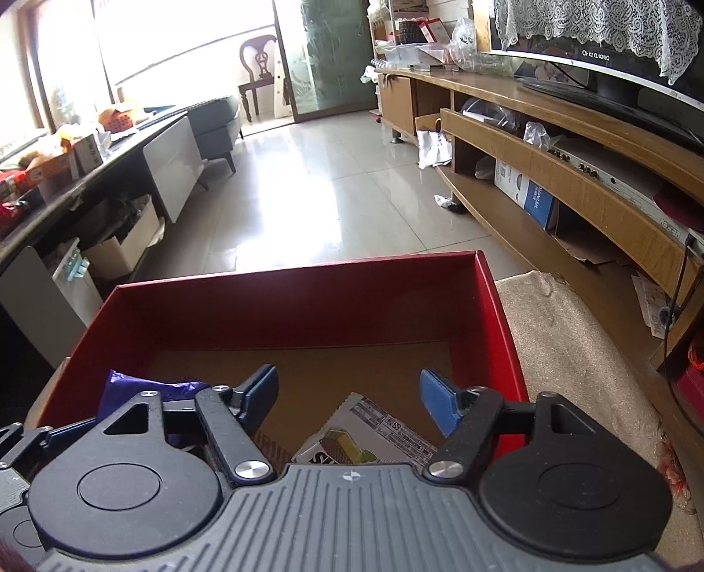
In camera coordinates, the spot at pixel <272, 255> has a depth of 87 centimetres.
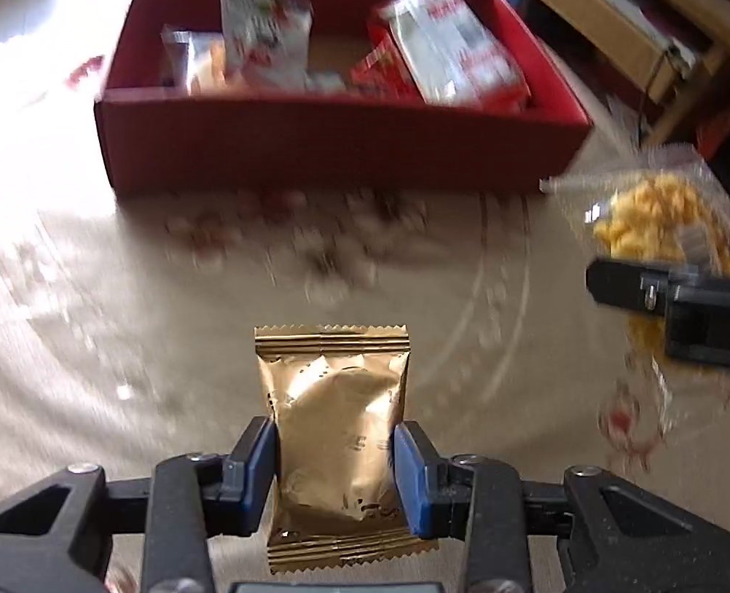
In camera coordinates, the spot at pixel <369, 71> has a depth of 33 centimetres.
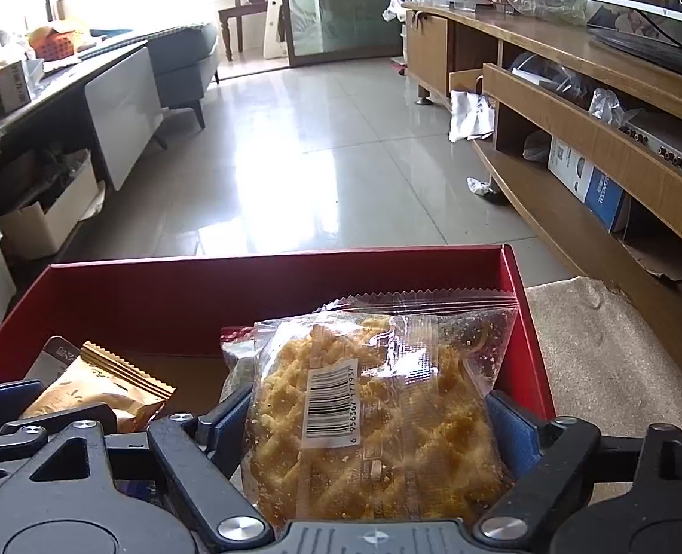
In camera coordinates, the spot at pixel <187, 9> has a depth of 287 centimetres.
